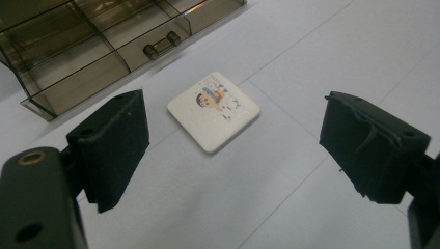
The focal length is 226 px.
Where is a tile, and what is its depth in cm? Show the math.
Position in the image: (212, 110)
Edge pixels: (188, 131), (237, 87)
Span in the image = √((237 − 188)² + (131 − 87)²) = 66 px
Physical span ≈ 5.6 cm
Distance = focal length × physical span / span in the image = 226 × 5.6 / 66 = 19.2 cm
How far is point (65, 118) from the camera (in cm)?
18.6
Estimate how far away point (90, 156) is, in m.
0.065
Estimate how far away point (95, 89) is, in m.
0.194
